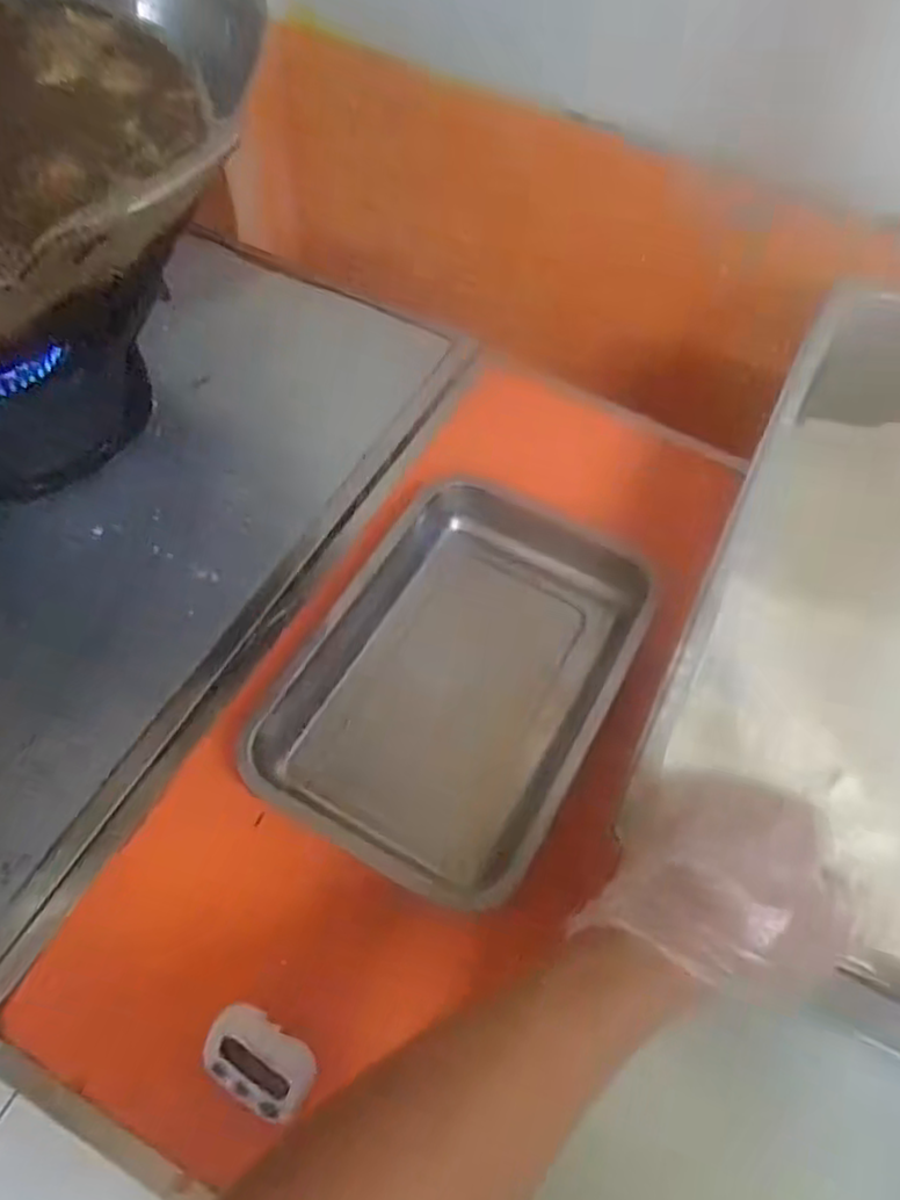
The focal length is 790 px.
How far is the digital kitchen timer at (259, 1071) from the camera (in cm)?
46.9
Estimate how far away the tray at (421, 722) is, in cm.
60.3
